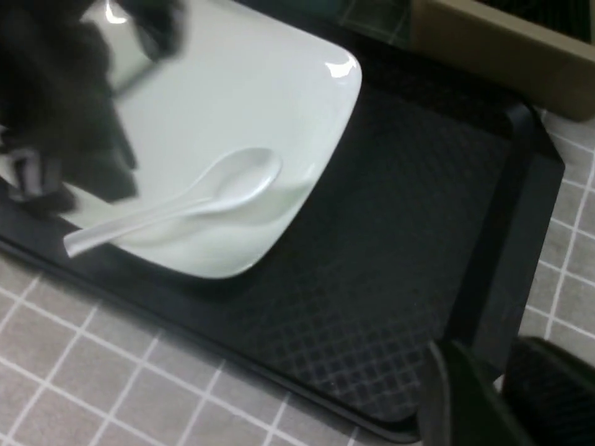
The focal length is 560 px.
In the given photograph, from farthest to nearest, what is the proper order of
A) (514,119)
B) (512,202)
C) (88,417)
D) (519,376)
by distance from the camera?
(514,119), (512,202), (88,417), (519,376)

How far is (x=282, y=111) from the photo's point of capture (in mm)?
448

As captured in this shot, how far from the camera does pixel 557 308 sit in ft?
1.326

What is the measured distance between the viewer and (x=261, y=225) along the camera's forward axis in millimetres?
401

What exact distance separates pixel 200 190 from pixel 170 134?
0.189ft

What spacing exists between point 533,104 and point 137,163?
1.082 ft

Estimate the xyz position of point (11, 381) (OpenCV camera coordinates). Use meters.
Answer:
(-0.183, 0.102, 0.356)

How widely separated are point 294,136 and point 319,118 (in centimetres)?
2.5

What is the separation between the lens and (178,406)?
35.7 cm

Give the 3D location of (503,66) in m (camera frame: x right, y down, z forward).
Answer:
(0.162, -0.123, 0.450)

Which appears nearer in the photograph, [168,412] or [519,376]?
[519,376]

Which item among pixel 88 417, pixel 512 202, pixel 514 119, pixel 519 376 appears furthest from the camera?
pixel 514 119

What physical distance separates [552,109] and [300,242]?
0.245 m

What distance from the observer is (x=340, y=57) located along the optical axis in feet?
1.502

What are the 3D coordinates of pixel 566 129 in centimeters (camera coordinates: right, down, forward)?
(22.3, -7.7, 47.6)

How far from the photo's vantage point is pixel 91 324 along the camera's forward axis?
37.7cm

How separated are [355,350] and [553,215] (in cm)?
19.2

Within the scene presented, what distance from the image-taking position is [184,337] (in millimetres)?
370

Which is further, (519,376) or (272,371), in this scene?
(272,371)

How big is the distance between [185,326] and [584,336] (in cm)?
27.6

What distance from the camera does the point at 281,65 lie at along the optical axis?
46.3cm

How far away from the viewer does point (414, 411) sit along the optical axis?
0.361m

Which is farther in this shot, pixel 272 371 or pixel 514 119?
pixel 514 119
